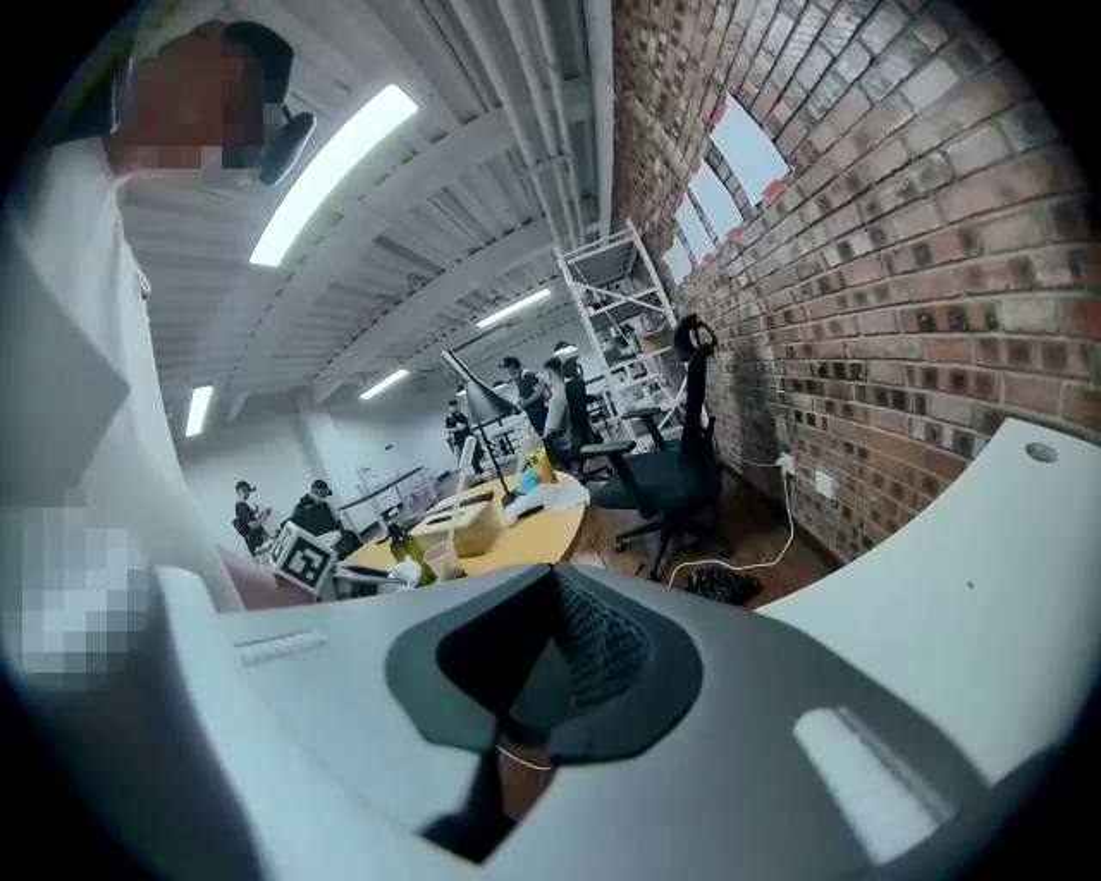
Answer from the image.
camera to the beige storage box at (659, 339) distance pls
67.4 inches
